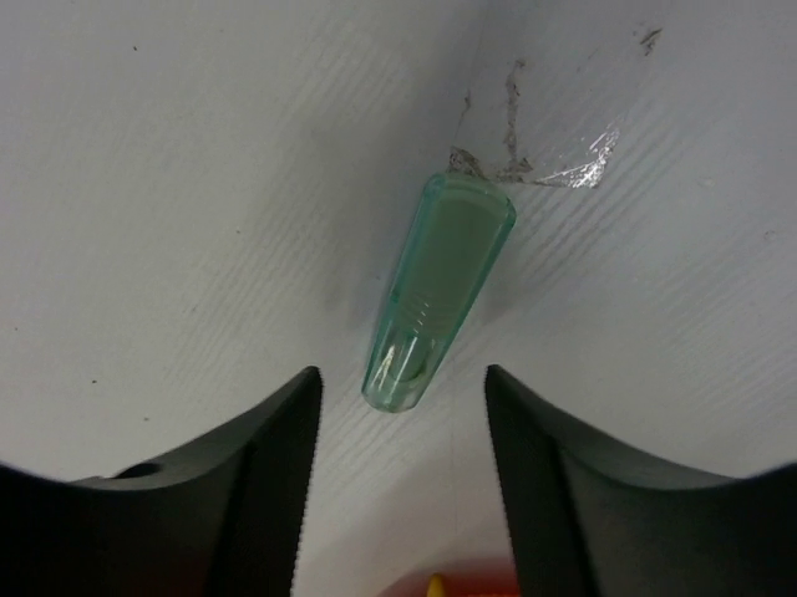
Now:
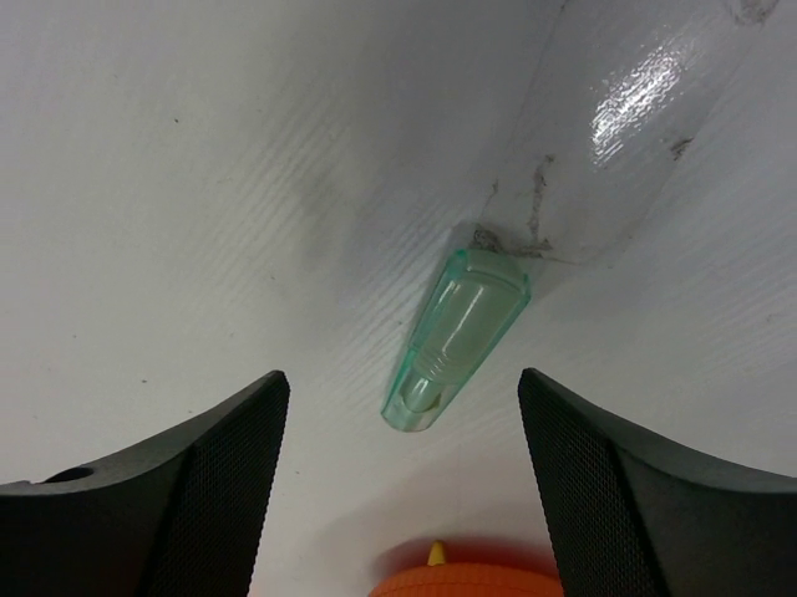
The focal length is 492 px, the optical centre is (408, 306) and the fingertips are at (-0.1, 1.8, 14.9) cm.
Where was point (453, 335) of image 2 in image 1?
[436, 273]
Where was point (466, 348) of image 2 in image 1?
[451, 289]
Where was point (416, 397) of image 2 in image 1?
[402, 364]
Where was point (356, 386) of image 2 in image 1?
[336, 363]
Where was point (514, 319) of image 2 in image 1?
[499, 249]
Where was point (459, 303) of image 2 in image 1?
[439, 231]
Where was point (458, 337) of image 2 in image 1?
[442, 276]
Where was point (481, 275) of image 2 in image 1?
[460, 193]
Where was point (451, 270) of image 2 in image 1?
[428, 193]
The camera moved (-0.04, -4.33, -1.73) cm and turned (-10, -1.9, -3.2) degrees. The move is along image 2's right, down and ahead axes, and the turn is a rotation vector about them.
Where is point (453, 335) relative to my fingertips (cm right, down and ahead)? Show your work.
Same point in image 1: (436, 273)
Lens distortion: small
Without the rotation = (436, 273) rotated by (10, 1.9, 3.2) degrees = (458, 187)
Shift in y = 187 − 335 = -148 px
Pixels from centre = 187 − 306 = -119 px
Depth = (focal length × move down − pixels from centre × move ahead) ÷ shift = (492 × (-4.33) − (-119) × (-1.73)) ÷ (-148) = (-2130.36 − 205.87) ÷ (-148) = -2336.23 ÷ (-148) = 15.8 cm
Right of the camera = (x − centre x) × depth ÷ focal length = (453 − 408) × 15.8 ÷ 492 = 1.4 cm
Down from the camera = (y − centre y) × depth ÷ focal length = (335 − 306) × 15.8 ÷ 492 = 0.9 cm
From the fingertips = (right, down, depth) − fingertips = (1.4, 0.9, 15.8) − (-0.1, 1.8, 14.9) = (1.5, -0.9, 0.9) cm
Between the fingers? maybe
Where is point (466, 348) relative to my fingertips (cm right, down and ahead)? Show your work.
Same point in image 1: (451, 289)
Lens distortion: small
Without the rotation = (451, 289) rotated by (10, 1.9, 3.2) degrees = (472, 204)
Shift in y = 204 − 348 = -144 px
Pixels from centre = 204 − 306 = -102 px
Depth = (focal length × move down − pixels from centre × move ahead) ÷ shift = (492 × (-4.33) − (-102) × (-1.73)) ÷ (-144) = (-2130.36 − 176.46) ÷ (-144) = -2306.82 ÷ (-144) = 16.0 cm
Right of the camera = (x − centre x) × depth ÷ focal length = (466 − 408) × 16.0 ÷ 492 = 1.9 cm
Down from the camera = (y − centre y) × depth ÷ focal length = (348 − 306) × 16.0 ÷ 492 = 1.4 cm
From the fingertips = (right, down, depth) − fingertips = (1.9, 1.4, 16.0) − (-0.1, 1.8, 14.9) = (2.0, -0.4, 1.1) cm
Between the fingers? maybe
